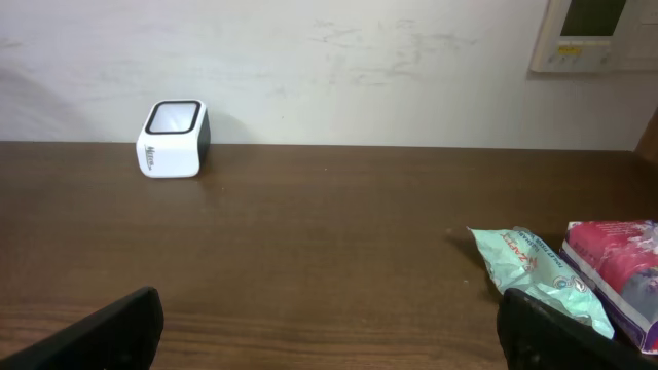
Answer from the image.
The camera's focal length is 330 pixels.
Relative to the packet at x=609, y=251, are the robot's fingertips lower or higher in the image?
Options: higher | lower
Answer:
lower
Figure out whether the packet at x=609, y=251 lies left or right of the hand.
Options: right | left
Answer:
right
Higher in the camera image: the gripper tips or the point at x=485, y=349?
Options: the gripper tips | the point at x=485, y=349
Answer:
the gripper tips
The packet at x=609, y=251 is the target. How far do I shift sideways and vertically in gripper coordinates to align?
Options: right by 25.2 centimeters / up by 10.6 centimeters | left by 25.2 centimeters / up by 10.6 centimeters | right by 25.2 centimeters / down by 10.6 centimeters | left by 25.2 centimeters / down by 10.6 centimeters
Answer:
right by 25.2 centimeters / down by 10.6 centimeters
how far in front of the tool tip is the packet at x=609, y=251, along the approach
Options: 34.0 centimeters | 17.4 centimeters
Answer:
17.4 centimeters
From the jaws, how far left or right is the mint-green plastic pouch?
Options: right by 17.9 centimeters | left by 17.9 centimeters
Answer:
right by 17.9 centimeters
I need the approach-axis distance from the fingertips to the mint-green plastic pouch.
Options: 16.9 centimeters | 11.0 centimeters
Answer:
16.9 centimeters
